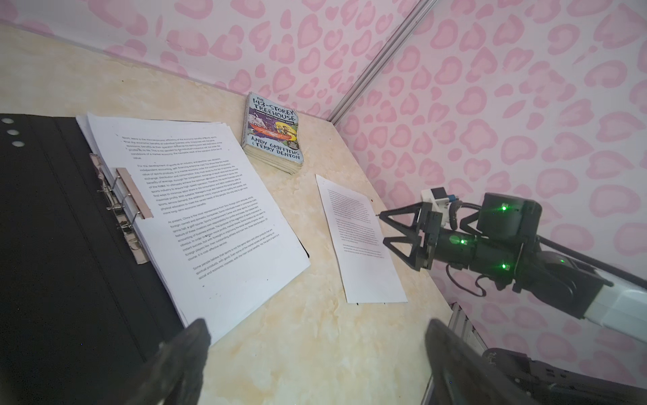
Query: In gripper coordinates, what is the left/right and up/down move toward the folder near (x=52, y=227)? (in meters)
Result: 0.250 meters to the left and 0.030 meters down.
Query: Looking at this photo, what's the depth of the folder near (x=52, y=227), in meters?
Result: ~0.217 meters.
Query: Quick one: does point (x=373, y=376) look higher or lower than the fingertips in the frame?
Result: Lower.
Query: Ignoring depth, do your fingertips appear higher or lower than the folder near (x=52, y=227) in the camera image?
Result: Lower.
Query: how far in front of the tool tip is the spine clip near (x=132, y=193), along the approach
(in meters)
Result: ~0.176 meters.
